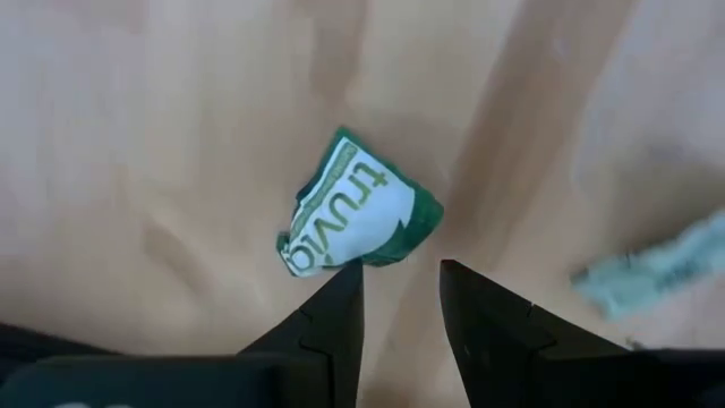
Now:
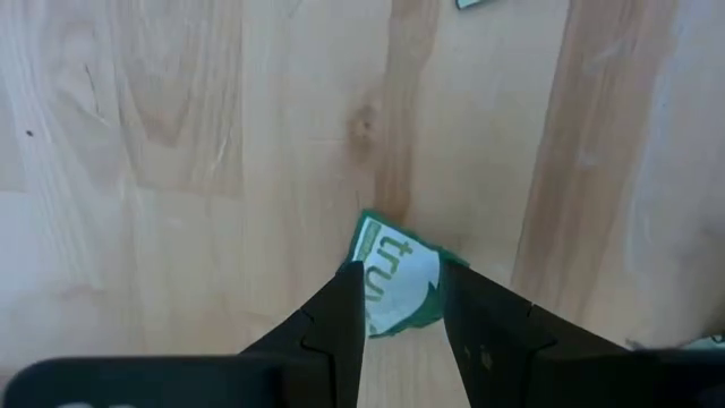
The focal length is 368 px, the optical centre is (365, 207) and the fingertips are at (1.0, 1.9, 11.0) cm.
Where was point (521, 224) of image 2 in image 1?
[474, 111]
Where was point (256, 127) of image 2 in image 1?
out of view
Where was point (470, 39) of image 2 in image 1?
out of view
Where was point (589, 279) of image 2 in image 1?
[529, 190]
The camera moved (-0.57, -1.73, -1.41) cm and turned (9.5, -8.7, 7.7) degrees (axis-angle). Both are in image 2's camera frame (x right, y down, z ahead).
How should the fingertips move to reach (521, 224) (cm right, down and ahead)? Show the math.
Same point in image 1: (474, 111)
Lens distortion: small
With the camera's turn undone = (474, 111) rotated by (-9.5, 8.7, -7.7) degrees = (523, 153)
Disparity in y = 153 − 224 = -71 px
Pixels from centre = 153 − 207 = -54 px
Depth = (focal length × move down − pixels from centre × move ahead) ÷ disparity = (368 × (-1.73) − (-54) × (-1.41)) ÷ (-71) = (-636.64 − 76.14) ÷ (-71) = -712.78 ÷ (-71) = 10.0 cm
Right of the camera = (x − centre x) × depth ÷ focal length = (521 − 365) × 10.0 ÷ 368 = 4.2 cm
Down from the camera = (y − centre y) × depth ÷ focal length = (224 − 207) × 10.0 ÷ 368 = 0.5 cm
Offset = (right, down, depth) − fingertips = (4.2, 0.5, 10.0) − (1.0, 1.9, 11.0) = (3.2, -1.4, -1.0) cm
Would the fingertips close on that exact spot? maybe
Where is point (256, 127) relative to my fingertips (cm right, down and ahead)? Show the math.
Same point in image 1: out of view, so can't triangulate
Estimated depth ≈ 11.7 cm
Right of the camera = (x − centre x) × depth ÷ focal length = (256 − 365) × 11.7 ÷ 368 = -3.5 cm
Down from the camera = (y − centre y) × depth ÷ focal length = (127 − 207) × 11.7 ÷ 368 = -2.5 cm
Offset = (right, down, depth) − fingertips = (-3.5, -2.5, 11.7) − (1.0, 1.9, 11.0) = (-4.5, -4.4, 0.7) cm
Would the fingertips close on that exact spot? no
